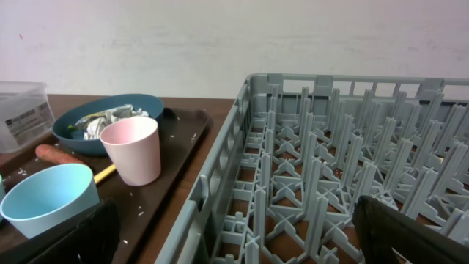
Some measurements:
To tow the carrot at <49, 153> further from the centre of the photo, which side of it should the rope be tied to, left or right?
Left
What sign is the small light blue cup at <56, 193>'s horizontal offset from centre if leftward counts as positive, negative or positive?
Positive
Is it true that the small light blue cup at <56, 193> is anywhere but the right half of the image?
Yes
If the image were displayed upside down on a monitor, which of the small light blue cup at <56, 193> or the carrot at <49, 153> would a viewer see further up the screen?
The small light blue cup
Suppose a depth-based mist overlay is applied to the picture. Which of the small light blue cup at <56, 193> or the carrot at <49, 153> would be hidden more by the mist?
The carrot
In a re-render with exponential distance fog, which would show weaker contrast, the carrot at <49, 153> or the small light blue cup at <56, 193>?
The carrot
